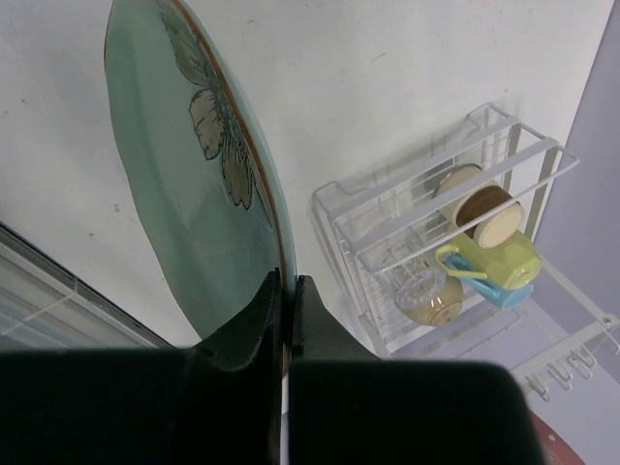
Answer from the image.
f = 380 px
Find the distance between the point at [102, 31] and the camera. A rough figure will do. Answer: Around 11in
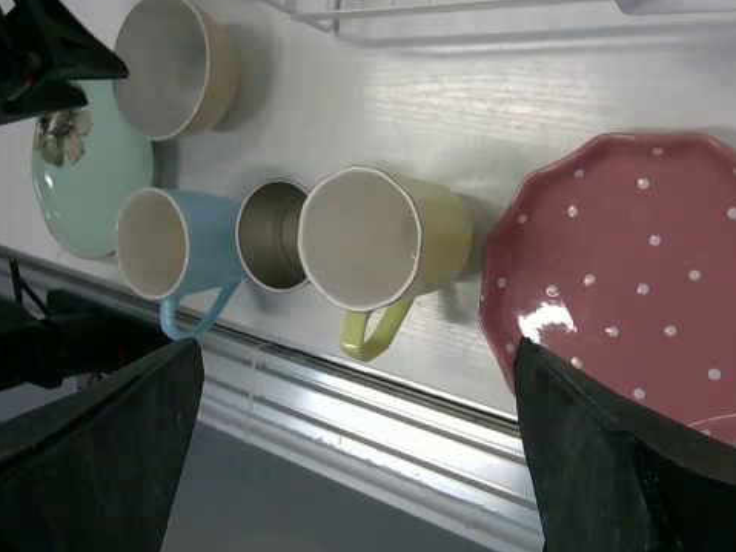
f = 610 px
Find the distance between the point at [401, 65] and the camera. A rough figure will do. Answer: Around 17in
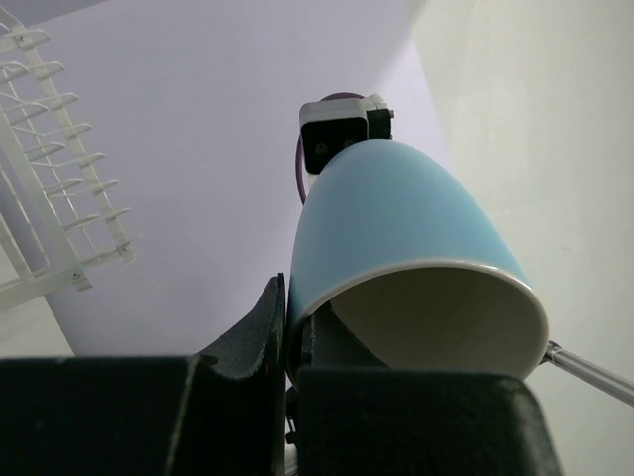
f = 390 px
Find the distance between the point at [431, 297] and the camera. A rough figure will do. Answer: Around 7in
